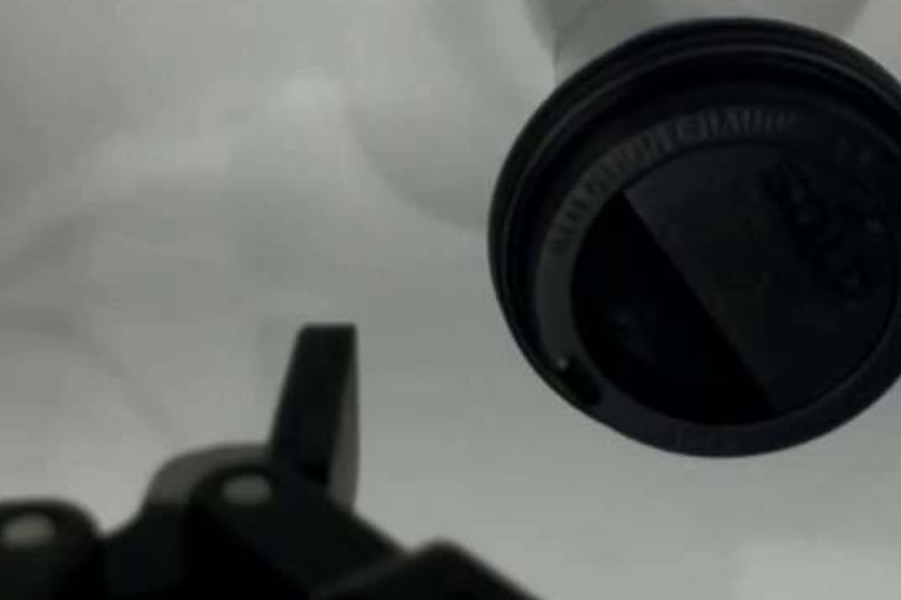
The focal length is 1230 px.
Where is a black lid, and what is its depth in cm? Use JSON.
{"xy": [721, 216], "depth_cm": 19.9}
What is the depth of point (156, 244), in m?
0.316
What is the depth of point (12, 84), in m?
0.297
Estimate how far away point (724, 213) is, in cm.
19.9
